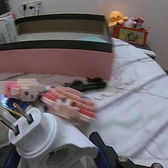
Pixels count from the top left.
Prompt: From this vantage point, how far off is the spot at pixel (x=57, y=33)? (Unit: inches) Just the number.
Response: 13.6

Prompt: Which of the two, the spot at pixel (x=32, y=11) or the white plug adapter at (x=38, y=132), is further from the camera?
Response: spot at pixel (x=32, y=11)

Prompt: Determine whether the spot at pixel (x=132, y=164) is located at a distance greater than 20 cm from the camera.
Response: no

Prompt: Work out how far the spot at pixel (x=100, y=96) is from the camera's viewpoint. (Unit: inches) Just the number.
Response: 6.4

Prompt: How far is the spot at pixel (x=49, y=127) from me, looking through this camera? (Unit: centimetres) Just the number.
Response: 7.2

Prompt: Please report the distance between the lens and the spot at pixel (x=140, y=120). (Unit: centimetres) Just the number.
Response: 13.7

